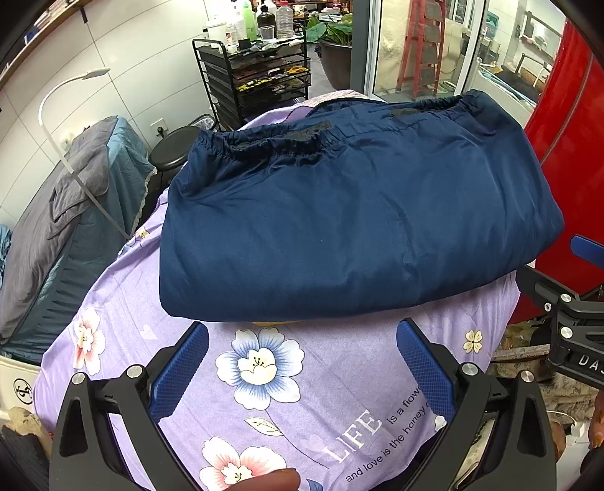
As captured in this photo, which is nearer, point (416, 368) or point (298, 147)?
point (416, 368)

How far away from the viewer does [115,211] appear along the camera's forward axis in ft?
2.359

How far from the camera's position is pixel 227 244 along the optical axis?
0.239 metres

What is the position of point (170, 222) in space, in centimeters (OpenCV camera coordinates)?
(-16.6, -3.1, 26.4)

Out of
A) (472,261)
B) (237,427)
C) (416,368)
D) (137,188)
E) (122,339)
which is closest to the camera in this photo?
(416,368)

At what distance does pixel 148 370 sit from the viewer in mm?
67

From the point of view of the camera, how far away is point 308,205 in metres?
0.262

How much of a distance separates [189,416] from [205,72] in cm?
138.7

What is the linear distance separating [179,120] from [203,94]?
22.3cm

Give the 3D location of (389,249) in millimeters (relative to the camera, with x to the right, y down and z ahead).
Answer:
(87, 3, 222)

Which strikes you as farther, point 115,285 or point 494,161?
point 115,285

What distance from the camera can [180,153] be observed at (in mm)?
949

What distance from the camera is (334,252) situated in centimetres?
23.0

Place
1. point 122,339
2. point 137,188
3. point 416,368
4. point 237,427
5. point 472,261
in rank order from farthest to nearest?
1. point 137,188
2. point 122,339
3. point 237,427
4. point 472,261
5. point 416,368

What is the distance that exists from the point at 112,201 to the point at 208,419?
2.762 feet

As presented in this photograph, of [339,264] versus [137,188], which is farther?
[137,188]

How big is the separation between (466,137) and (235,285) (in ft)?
1.212

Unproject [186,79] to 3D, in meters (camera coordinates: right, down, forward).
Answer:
(-0.685, -0.990, 1.011)

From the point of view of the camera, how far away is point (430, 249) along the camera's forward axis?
21.4 centimetres

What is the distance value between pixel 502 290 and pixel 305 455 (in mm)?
436

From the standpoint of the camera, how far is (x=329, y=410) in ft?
0.942

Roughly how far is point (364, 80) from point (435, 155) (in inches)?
77.19

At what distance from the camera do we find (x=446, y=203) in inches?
8.87
